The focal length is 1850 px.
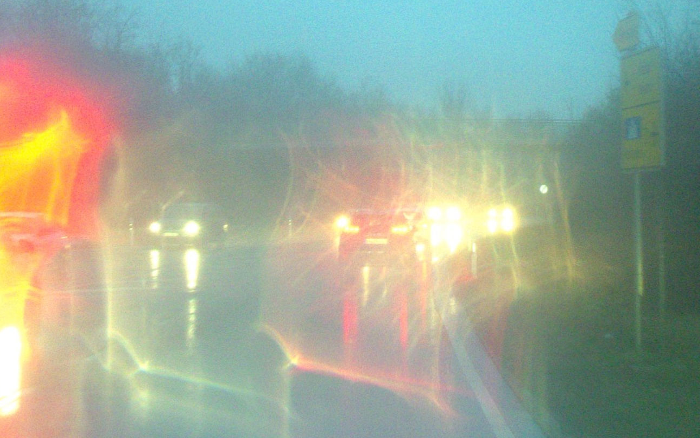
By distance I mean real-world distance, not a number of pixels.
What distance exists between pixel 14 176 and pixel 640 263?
6.47 metres

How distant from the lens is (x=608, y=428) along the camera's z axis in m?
13.5

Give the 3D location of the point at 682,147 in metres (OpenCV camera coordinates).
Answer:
(3.28, -0.70, 18.27)

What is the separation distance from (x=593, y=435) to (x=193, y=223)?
53872 millimetres

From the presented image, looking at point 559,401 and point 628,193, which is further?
point 628,193

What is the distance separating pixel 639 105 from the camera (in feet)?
64.6

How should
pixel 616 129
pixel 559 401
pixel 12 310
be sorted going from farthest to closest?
pixel 616 129, pixel 12 310, pixel 559 401

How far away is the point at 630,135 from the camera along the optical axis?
1974 cm

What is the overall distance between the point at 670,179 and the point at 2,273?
6.65 metres

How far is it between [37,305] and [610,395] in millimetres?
5508

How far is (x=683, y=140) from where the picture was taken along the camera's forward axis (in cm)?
1828

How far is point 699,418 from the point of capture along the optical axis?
45.0ft

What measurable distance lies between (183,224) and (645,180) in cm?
4819

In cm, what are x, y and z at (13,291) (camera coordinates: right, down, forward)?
(-321, 69, 1760)

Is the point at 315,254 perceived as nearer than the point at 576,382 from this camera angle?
No

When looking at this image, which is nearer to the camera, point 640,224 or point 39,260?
point 39,260

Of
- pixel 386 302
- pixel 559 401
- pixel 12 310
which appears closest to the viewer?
pixel 559 401

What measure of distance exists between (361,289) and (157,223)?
2914 cm

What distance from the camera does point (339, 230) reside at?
4173cm

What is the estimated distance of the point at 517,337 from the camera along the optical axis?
22773 millimetres

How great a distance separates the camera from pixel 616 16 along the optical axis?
1972 cm

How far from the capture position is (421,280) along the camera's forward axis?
41553 millimetres

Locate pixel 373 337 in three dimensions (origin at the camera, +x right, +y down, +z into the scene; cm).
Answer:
(53, 267, 4179)
